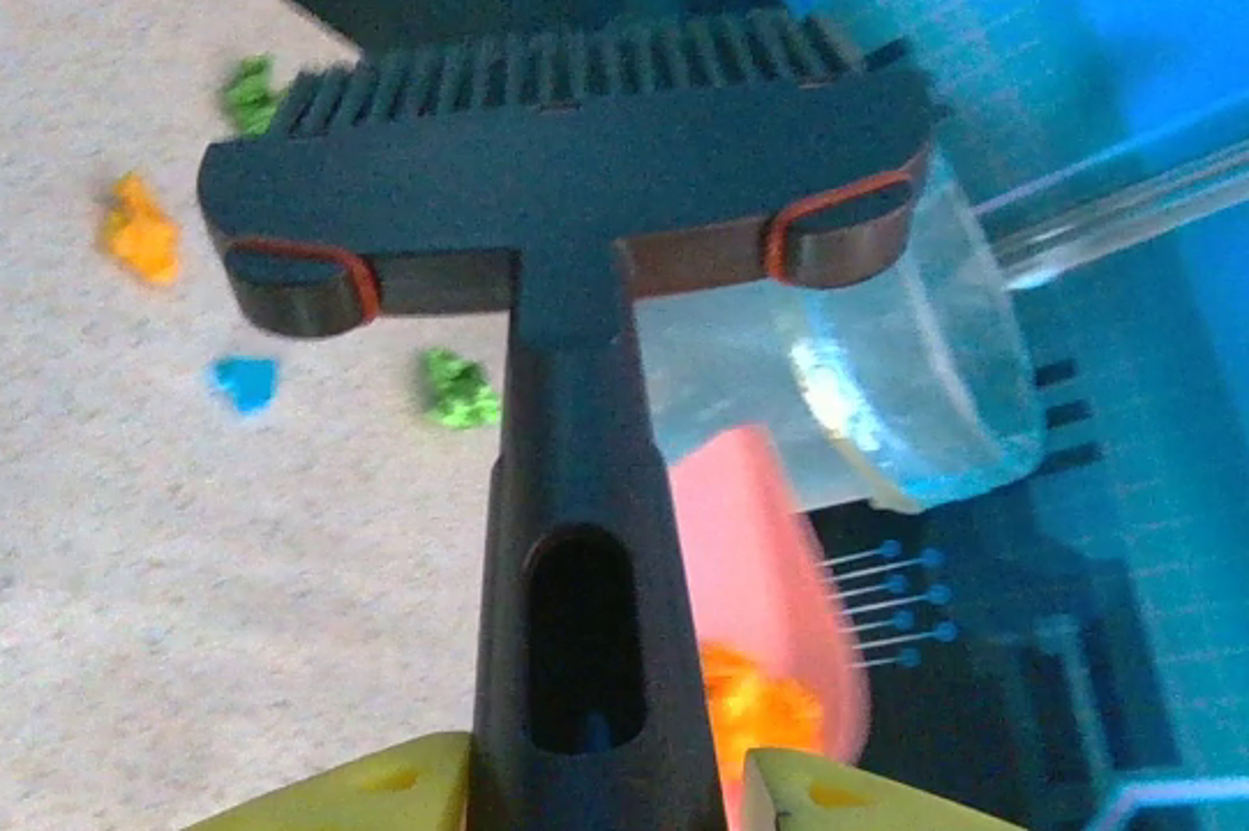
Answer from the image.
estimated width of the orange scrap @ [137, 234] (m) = 0.03
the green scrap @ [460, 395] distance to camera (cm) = 56
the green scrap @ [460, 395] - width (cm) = 4
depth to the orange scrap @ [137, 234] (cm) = 44
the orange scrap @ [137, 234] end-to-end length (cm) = 4
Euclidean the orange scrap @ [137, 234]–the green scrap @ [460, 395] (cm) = 20
